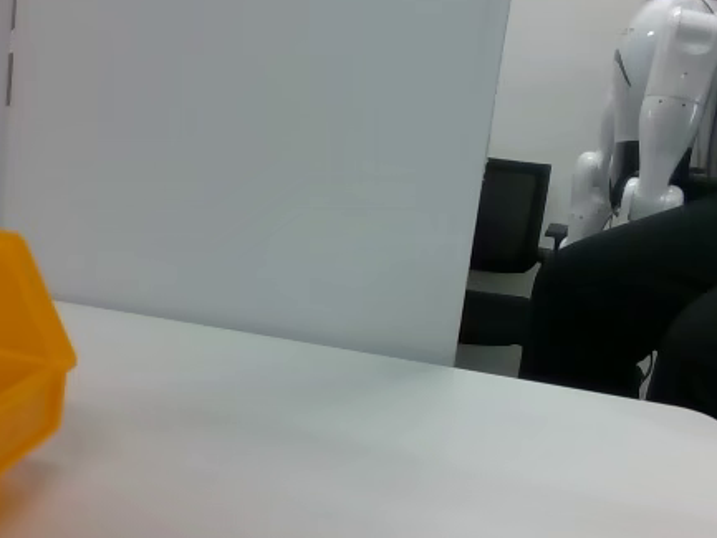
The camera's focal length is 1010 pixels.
estimated depth of point (603, 446):
67.7 cm.
point (408, 209) depth:
80.3 cm.
point (312, 518) distance to camera:
50.7 cm.
point (631, 247) depth:
121.2 cm.
sensor-to-point (257, 404) distance:
66.0 cm.
point (484, 348) depth estimate:
239.2 cm.
point (257, 404) to point (603, 446) dist:
22.8 cm.
point (78, 206) observed depth:
83.9 cm.
